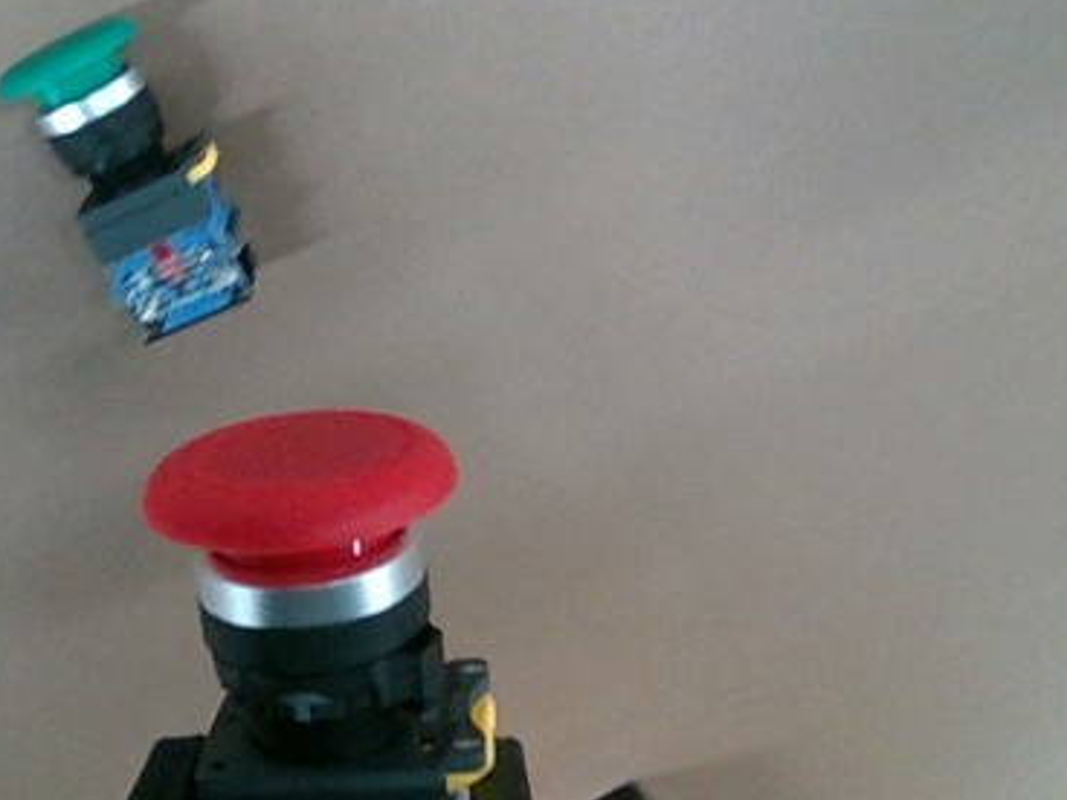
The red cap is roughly 4 cm across.
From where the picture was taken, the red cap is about 14 cm away.
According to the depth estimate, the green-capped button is 27 cm from the camera.
